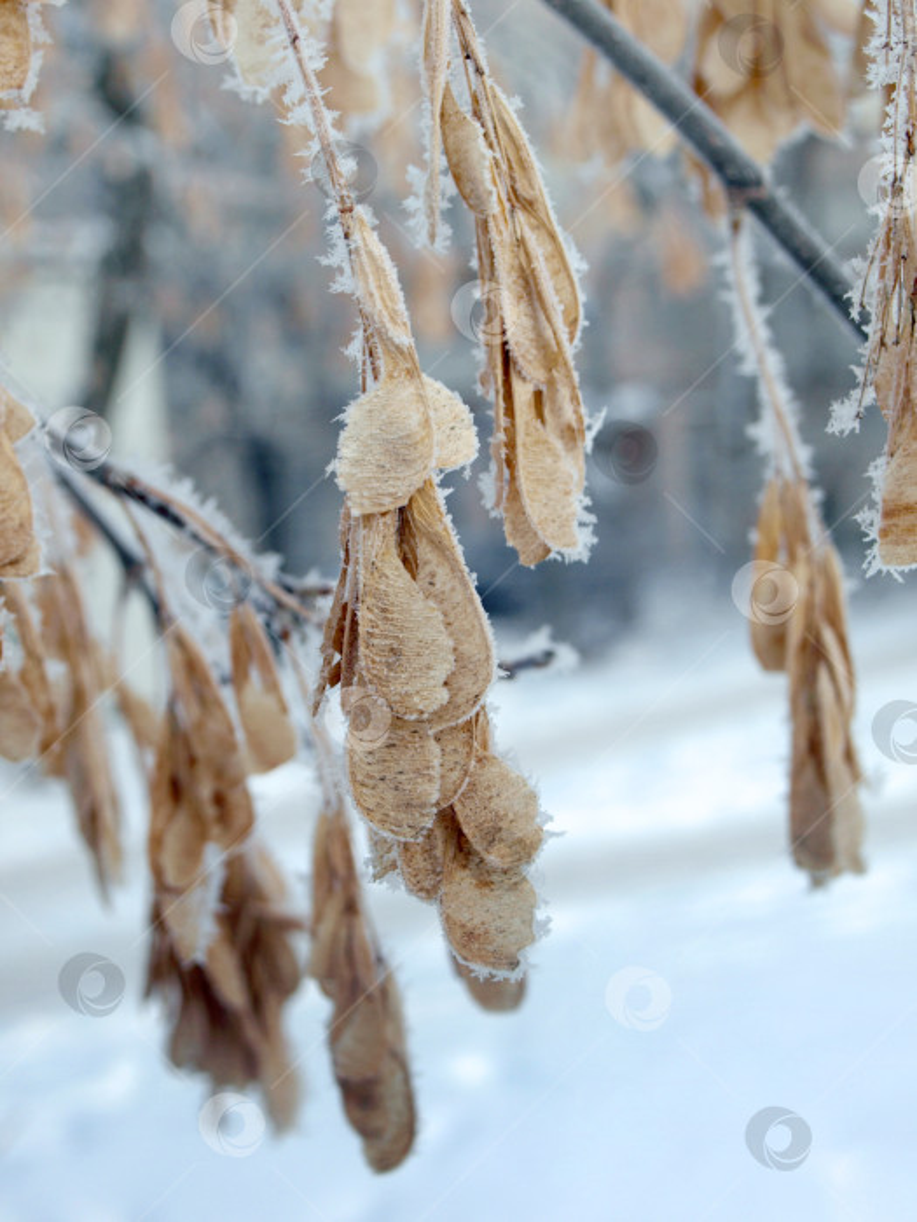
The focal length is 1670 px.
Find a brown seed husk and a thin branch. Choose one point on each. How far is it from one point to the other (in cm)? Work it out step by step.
Brown seed husk: at (358, 1004), depth ≈ 32.2 cm
Thin branch: at (201, 535), depth ≈ 31.3 cm
Difference in the image plane ≈ 9.5 cm
Depth difference = 32.2 − 31.3 = 0.9 cm
Total distance = √(difference in the image plane² + depth difference²) = √(9.5² + 0.9²) = 9.5 cm
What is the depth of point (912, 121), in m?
0.220
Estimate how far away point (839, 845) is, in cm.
33.9
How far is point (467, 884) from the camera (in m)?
0.218
